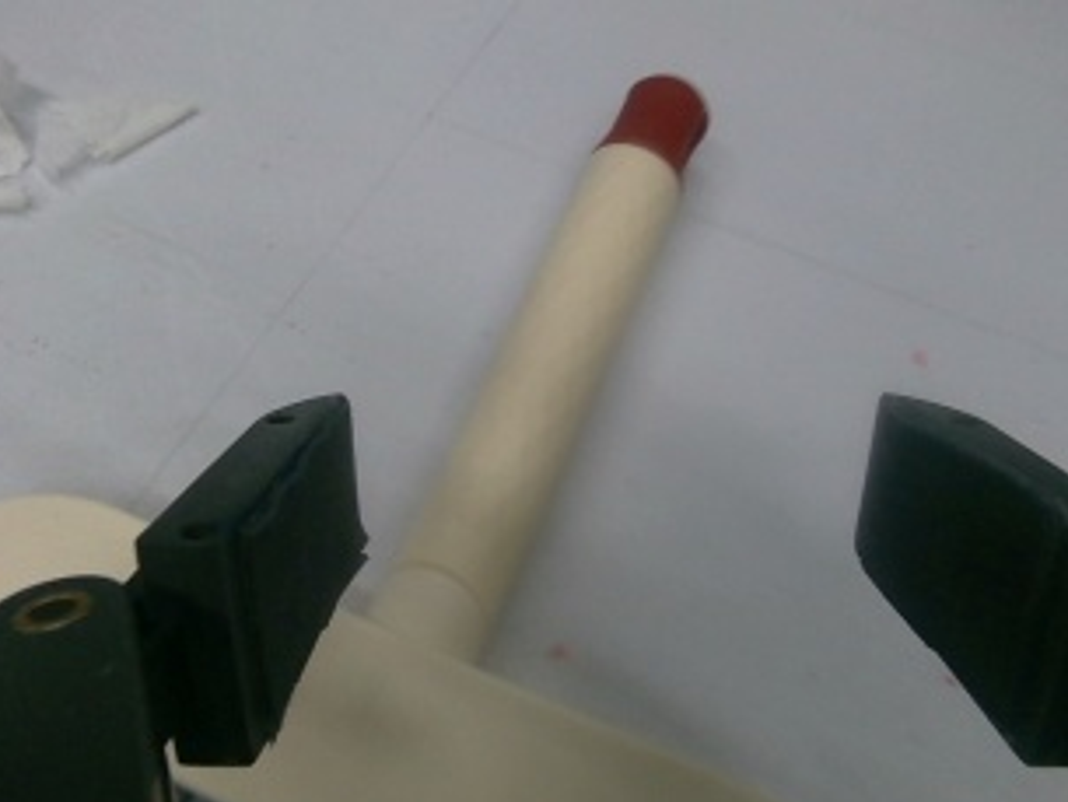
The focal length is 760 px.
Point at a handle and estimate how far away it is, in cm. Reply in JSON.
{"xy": [442, 590], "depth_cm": 13.7}
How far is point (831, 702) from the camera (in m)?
0.139
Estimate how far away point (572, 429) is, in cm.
15.6
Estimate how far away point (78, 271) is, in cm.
16.7
